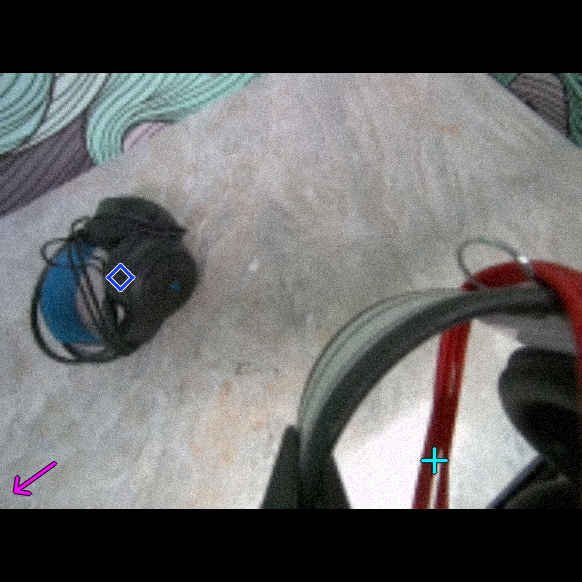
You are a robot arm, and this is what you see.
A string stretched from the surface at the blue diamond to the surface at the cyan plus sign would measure 31.3 cm.
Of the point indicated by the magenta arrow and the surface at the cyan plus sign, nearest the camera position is the surface at the cyan plus sign.
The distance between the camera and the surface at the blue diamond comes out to 27.5 cm.
